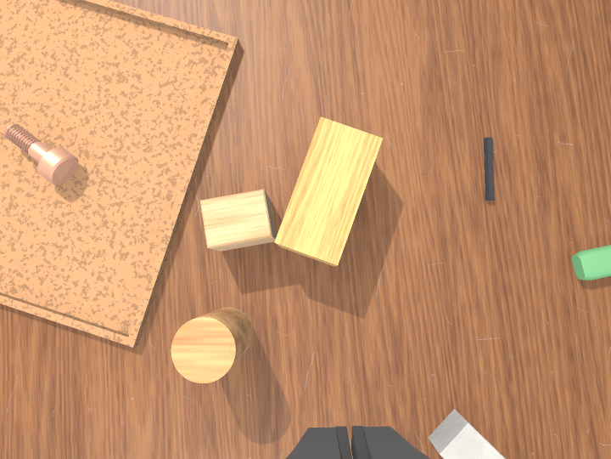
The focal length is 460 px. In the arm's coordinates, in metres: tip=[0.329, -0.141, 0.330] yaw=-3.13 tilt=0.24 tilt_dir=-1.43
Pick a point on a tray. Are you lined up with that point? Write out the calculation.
Tray: pixel (123, 144)
Where the gripper would land: (323, 313)
Offset right in the picture ≈ -0.179 m
Offset up in the picture ≈ 0.152 m
Picture right, in the arm's axes = (cos(yaw), sin(yaw)) = (cos(-3.13), sin(-3.13)) = (-1.000, -0.012)
Picture up, in the arm's axes = (-sin(yaw), cos(yaw)) = (0.012, -1.000)
Move = offset right · picture right + offset up · picture up = -0.179 · (-1.000, -0.012) + 0.152 · (0.012, -1.000) = (0.181, -0.150) m
New position = tip + move = (0.329, -0.141) + (0.181, -0.150) = (0.510, -0.291) m
Distance to move = √(0.181² + (-0.150)²) = 0.235 m
Lined up (within 0.02 m)? 0.235 ≥ 0.02, so no
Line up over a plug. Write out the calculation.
Plug: pixel (592, 263)
Where the gripper would land: (323, 313)
Offset right in the picture ≈ 0.225 m
Offset up in the picture ≈ 0.040 m
Picture right, in the arm's axes = (cos(yaw), sin(yaw)) = (cos(-3.13), sin(-3.13)) = (-1.000, -0.012)
Picture up, in the arm's axes = (-sin(yaw), cos(yaw)) = (0.012, -1.000)
Move = offset right · picture right + offset up · picture up = 0.225 · (-1.000, -0.012) + 0.040 · (0.012, -1.000) = (-0.225, -0.043) m
New position = tip + move = (0.329, -0.141) + (-0.225, -0.043) = (0.104, -0.184) m
Distance to move = √((-0.225)² + (-0.043)²) = 0.229 m
Lined up to begin with (within 0.02 m)? 0.229 ≥ 0.02, so no
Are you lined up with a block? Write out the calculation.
Block: pixel (328, 191)
Where the gripper would land: (323, 313)
Offset right in the picture ≈ 0.004 m
Offset up in the picture ≈ 0.096 m
Picture right, in the arm's axes = (cos(yaw), sin(yaw)) = (cos(-3.13), sin(-3.13)) = (-1.000, -0.012)
Picture up, in the arm's axes = (-sin(yaw), cos(yaw)) = (0.012, -1.000)
Move = offset right · picture right + offset up · picture up = 0.004 · (-1.000, -0.012) + 0.096 · (0.012, -1.000) = (-0.003, -0.096) m
New position = tip + move = (0.329, -0.141) + (-0.003, -0.096) = (0.326, -0.237) m
Distance to move = √((-0.003)² + (-0.096)²) = 0.096 m
Lined up (within 0.02 m)? 0.096 ≥ 0.02, so no
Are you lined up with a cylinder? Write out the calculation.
Cylinder: pixel (211, 344)
Where the gripper would land: (323, 313)
Offset right in the picture ≈ -0.078 m
Offset up in the picture ≈ -0.013 m
Picture right, in the arm's axes = (cos(yaw), sin(yaw)) = (cos(-3.13), sin(-3.13)) = (-1.000, -0.012)
Picture up, in the arm's axes = (-sin(yaw), cos(yaw)) = (0.012, -1.000)
Move = offset right · picture right + offset up · picture up = -0.078 · (-1.000, -0.012) + (-0.013) · (0.012, -1.000) = (0.078, 0.014) m
New position = tip + move = (0.329, -0.141) + (0.078, 0.014) = (0.407, -0.127) m
Distance to move = √(0.078² + 0.014²) = 0.079 m
Lined up (within 0.02 m)? 0.079 ≥ 0.02, so no
